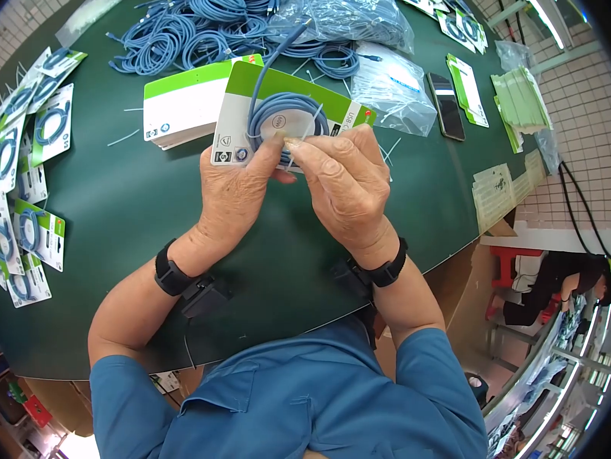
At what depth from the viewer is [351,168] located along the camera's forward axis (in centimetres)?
18.9

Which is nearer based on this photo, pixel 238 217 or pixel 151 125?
pixel 238 217

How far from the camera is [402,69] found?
336 mm

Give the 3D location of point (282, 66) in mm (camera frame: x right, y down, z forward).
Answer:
(-34, -281, 333)

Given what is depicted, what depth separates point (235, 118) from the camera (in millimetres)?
187

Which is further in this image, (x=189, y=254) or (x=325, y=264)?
(x=325, y=264)

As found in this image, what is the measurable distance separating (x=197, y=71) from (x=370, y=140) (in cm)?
26.2

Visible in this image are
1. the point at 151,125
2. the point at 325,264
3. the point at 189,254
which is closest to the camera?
the point at 189,254

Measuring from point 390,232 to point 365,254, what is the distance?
0.04 meters

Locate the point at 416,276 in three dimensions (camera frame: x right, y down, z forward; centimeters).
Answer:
(15.8, 6.5, 30.1)

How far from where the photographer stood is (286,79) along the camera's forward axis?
0.19 meters

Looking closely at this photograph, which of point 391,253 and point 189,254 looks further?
point 391,253

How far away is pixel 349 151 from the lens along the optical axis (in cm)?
18.5

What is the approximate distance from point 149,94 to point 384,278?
41.3 cm

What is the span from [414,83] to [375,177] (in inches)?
11.43

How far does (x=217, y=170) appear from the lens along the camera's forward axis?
0.20 metres

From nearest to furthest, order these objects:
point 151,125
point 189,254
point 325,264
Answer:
point 189,254 < point 151,125 < point 325,264

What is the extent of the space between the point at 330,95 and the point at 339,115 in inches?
1.11

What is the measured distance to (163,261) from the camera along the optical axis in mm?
215

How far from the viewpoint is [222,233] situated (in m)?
0.21

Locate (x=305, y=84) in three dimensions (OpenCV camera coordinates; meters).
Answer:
(0.002, -0.141, 0.198)

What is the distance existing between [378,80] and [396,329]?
0.43 m

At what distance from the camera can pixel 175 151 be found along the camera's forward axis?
303 mm
